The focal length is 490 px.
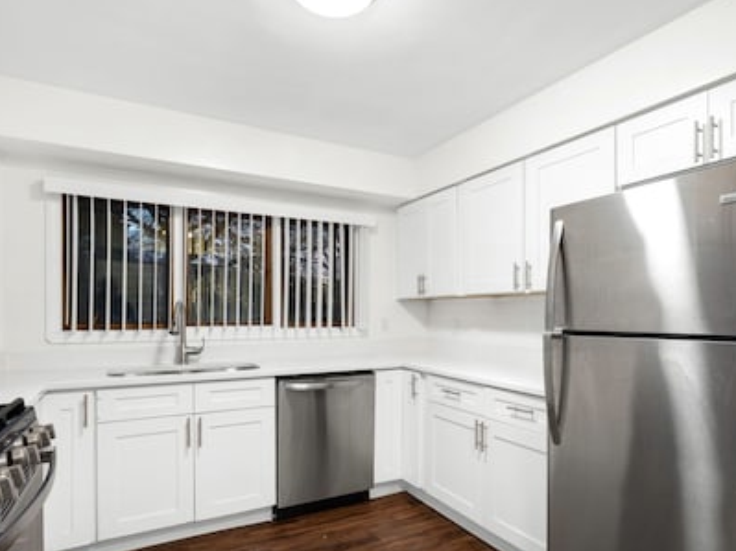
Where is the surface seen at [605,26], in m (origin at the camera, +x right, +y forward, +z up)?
(1.02, 2.10, 1.05)

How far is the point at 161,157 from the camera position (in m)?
3.06

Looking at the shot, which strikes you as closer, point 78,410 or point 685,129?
point 685,129

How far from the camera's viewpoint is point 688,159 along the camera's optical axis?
76.1 inches

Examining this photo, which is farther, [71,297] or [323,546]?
[71,297]

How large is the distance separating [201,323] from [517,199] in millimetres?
2194

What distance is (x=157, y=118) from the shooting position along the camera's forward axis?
3071mm

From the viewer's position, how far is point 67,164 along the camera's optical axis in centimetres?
316

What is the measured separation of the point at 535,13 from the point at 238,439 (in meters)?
2.64

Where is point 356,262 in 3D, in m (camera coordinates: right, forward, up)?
(-0.07, 4.00, 0.09)

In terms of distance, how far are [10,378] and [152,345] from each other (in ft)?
2.51

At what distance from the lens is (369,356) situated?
3.91m

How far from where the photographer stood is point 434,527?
9.19 feet

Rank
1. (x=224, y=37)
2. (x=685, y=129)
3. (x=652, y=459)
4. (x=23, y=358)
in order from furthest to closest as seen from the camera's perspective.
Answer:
(x=23, y=358) > (x=224, y=37) > (x=685, y=129) > (x=652, y=459)

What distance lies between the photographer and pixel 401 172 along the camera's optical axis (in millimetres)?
3844

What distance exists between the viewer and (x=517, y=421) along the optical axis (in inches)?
93.9

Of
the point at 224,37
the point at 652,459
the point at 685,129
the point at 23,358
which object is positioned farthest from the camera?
the point at 23,358

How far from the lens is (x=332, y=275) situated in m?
3.89

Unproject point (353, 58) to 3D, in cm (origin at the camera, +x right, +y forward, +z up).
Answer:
(-6, 245, 103)

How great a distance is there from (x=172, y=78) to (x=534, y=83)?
6.18 ft

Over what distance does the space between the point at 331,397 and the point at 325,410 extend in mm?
87

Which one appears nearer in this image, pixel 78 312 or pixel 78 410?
pixel 78 410

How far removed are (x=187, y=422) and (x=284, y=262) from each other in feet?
4.48
